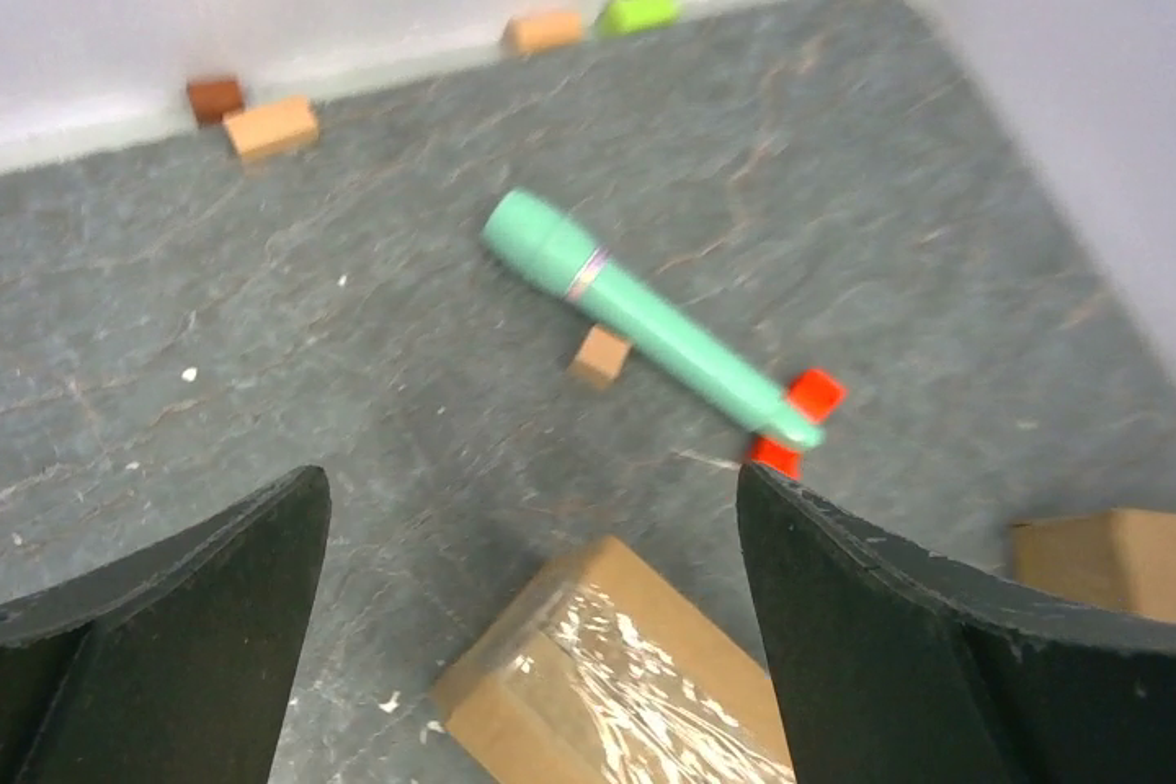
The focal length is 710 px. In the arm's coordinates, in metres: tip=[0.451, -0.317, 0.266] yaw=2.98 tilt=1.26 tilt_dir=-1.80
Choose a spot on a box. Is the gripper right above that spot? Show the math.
Box: at (603, 693)
Where the gripper would land: (442, 594)
Error right in the image ≈ 0.051 m
Error up in the image ≈ -0.045 m
Image right, in the arm's axes = (cos(yaw), sin(yaw)) = (cos(2.98), sin(2.98)) = (-0.987, 0.161)
Image up, in the arm's axes = (-sin(yaw), cos(yaw)) = (-0.161, -0.987)
Move = error right * image right + error up * image up = 0.051 * (-0.987, 0.161) + (-0.045) * (-0.161, -0.987) = (-0.043, 0.053) m
New position = tip + move = (0.451, -0.317) + (-0.043, 0.053) = (0.408, -0.264) m
Distance to move = sqrt((-0.043)^2 + 0.053^2) = 0.068 m
Lined up (within 0.02 m)? 0.068 >= 0.02, so no
